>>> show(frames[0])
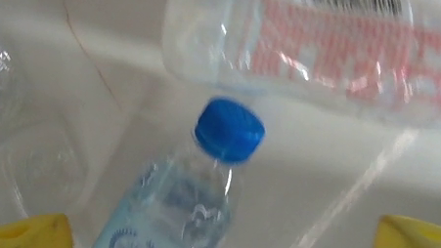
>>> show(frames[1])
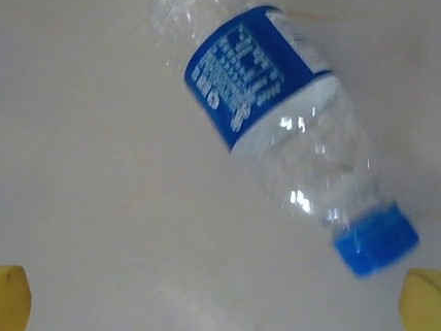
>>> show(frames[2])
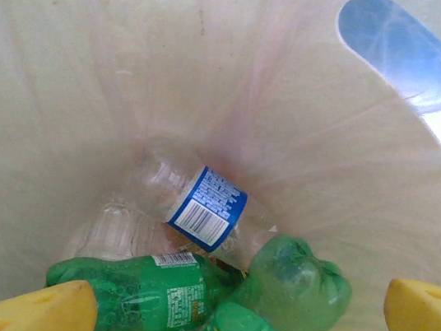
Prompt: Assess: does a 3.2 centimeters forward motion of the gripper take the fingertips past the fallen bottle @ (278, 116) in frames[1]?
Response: no

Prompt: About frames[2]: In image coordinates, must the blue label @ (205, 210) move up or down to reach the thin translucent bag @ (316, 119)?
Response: up

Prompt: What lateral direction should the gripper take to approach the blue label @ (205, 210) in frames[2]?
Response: left

